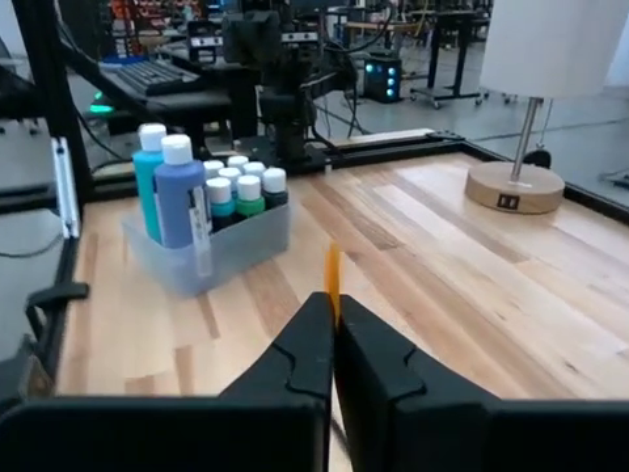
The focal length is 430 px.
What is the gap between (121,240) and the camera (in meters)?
0.567

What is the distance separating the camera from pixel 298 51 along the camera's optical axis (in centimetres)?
58.0

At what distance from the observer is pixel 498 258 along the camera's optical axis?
0.535 metres

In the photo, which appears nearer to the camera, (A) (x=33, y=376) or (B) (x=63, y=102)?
(A) (x=33, y=376)

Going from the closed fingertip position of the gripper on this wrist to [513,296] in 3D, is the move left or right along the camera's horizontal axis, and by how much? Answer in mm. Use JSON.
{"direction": "right", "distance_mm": 208}

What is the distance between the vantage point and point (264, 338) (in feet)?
1.326

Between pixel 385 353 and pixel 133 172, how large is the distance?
76.7cm

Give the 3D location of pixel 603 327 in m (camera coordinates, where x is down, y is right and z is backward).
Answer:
(0.089, 0.282, -0.428)

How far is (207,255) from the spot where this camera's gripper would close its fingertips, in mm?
357

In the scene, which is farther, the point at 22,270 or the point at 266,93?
the point at 22,270

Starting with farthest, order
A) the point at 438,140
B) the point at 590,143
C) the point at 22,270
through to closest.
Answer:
the point at 590,143 → the point at 22,270 → the point at 438,140

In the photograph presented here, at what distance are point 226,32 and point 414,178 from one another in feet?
1.348

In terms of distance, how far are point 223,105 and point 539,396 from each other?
3.123ft

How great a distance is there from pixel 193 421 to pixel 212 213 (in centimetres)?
46.4

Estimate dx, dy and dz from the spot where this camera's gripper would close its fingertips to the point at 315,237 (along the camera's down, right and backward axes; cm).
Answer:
(-1.6, -0.5, -46.7)

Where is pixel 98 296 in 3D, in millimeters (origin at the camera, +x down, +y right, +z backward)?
(67, -237, -455)

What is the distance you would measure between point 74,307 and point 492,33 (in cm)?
62.5

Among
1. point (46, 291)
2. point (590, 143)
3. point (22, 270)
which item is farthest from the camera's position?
point (590, 143)

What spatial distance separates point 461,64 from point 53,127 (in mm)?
5409

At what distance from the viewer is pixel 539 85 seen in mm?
559

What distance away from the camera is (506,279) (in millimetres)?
498

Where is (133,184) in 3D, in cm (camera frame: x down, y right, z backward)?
(-8.8, -30.7, -70.6)

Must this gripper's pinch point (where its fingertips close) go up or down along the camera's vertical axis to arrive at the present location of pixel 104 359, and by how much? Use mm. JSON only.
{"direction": "down", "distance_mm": 93}

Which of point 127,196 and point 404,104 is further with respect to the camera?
point 404,104

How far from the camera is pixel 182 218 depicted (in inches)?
16.54

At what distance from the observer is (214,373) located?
1.197ft

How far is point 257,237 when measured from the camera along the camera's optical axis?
1.629 ft
